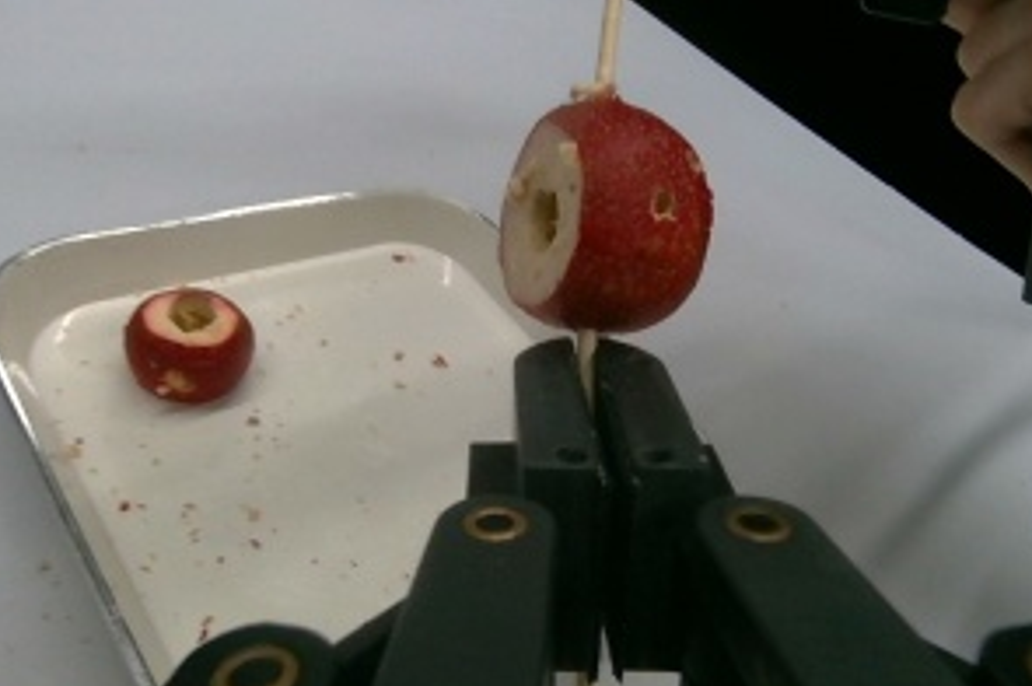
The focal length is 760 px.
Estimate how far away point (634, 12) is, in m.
0.566
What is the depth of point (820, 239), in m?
0.380
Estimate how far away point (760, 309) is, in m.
0.314
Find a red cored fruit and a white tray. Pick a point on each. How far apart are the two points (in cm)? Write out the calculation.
Red cored fruit: pixel (187, 334), depth: about 18.0 cm
White tray: pixel (253, 502), depth: about 17.3 cm
Gap across the image: about 4.3 cm
Depth gap = 18.0 - 17.3 = 0.7 cm
Total distance = sqrt(gap across the image^2 + depth gap^2) = sqrt(4.3^2 + 0.7^2) = 4.4 cm
